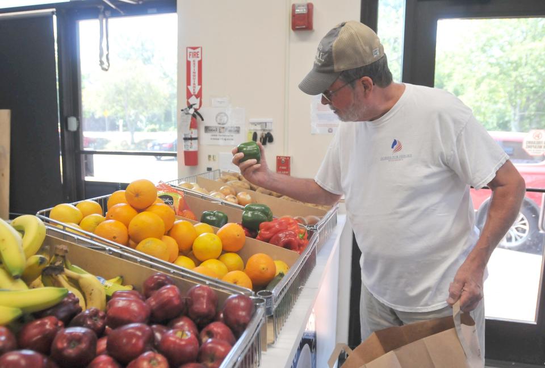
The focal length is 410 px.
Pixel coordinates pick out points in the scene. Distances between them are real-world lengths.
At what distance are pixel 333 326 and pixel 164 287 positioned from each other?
5.89ft

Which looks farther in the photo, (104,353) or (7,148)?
(7,148)

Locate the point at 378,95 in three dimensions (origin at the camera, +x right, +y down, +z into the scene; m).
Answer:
(0.38, -0.32, 1.45)

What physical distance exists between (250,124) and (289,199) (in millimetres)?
717

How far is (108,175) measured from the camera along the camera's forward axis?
143 inches

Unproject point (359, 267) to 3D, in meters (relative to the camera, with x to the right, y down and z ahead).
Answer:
(0.61, 0.59, 2.87)

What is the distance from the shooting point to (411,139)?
1.44 m

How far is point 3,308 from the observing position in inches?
29.0

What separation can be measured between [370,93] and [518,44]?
5.62 ft

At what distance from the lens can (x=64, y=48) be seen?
3459 millimetres

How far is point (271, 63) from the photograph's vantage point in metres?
2.81

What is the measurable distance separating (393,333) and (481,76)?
2.05 meters

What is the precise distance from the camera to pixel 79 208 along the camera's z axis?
61.7 inches

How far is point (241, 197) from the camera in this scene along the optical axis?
2.29 m

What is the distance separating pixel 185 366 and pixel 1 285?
1.59ft

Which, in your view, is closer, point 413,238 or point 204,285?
point 204,285

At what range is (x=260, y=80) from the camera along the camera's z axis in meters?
2.86

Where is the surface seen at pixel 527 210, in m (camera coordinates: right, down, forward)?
(1.66, 0.18, 2.67)

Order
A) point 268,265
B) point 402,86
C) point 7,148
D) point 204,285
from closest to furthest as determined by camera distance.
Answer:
point 204,285 < point 268,265 < point 402,86 < point 7,148

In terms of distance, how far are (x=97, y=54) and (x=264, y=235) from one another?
107 inches

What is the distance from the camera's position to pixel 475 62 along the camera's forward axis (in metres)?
2.62

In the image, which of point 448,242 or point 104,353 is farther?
point 448,242

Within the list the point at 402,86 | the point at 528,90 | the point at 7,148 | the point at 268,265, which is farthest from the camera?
the point at 7,148
